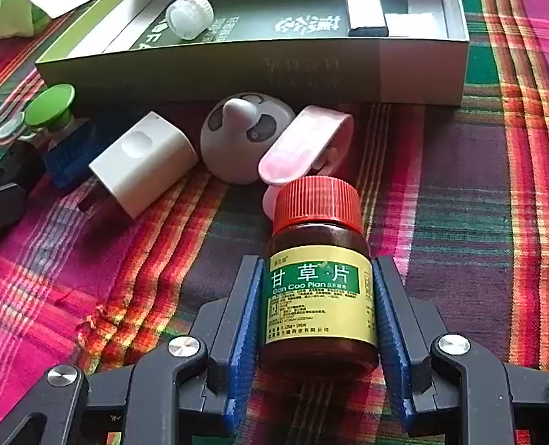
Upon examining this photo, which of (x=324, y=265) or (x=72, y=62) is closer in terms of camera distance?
(x=324, y=265)

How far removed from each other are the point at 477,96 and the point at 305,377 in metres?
0.145

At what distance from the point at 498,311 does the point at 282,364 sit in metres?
0.071

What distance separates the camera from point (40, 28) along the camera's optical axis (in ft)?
1.109

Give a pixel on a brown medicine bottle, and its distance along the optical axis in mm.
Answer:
(320, 298), 98 mm

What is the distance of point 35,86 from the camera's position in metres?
0.270

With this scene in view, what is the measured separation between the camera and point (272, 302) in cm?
10.4

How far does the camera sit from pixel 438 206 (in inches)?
5.61

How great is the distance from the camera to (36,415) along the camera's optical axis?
2.45 inches

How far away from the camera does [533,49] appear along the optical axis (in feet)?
0.584

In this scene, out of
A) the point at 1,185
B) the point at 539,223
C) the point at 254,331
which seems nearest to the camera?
the point at 254,331

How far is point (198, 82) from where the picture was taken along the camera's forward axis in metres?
0.191

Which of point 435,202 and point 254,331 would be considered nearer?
point 254,331

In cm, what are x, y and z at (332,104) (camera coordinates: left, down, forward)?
(-2.6, -5.5, 18.3)

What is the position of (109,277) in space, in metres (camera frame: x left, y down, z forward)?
(0.067, 0.023, 0.157)

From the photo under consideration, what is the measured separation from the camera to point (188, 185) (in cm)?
17.5

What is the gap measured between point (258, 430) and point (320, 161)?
0.306 ft
